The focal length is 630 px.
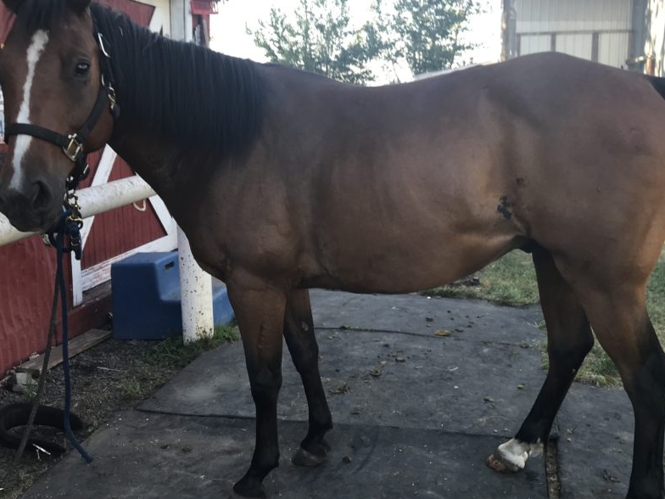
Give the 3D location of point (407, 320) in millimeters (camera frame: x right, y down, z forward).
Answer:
(560, 525, 4691)

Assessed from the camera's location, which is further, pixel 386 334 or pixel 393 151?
pixel 386 334

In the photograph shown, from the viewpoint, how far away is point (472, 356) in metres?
4.00

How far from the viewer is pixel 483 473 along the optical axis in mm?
2707

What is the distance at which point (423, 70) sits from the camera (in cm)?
2554

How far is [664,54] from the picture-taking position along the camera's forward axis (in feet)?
42.3

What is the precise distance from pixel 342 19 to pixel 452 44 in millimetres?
4730

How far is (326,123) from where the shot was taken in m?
2.46

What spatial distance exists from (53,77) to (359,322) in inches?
122

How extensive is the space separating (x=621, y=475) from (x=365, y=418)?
3.89 ft

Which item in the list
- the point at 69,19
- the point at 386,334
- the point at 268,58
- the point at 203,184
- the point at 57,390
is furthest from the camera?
the point at 268,58

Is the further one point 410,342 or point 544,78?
point 410,342

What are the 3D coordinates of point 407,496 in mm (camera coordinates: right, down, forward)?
(300, 986, 2545)

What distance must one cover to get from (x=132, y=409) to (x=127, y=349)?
926mm

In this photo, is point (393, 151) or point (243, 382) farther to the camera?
point (243, 382)

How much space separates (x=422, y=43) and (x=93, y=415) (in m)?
24.7

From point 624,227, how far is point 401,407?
1598 millimetres

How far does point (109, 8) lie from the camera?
2.27 meters

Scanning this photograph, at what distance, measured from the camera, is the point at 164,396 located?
11.5 feet

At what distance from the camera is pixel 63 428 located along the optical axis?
3166 millimetres

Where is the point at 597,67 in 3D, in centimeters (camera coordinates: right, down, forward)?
(100, -69, 233)

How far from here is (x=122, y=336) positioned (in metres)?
4.38

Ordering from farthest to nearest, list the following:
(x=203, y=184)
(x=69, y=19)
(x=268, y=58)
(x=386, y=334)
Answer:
1. (x=268, y=58)
2. (x=386, y=334)
3. (x=203, y=184)
4. (x=69, y=19)
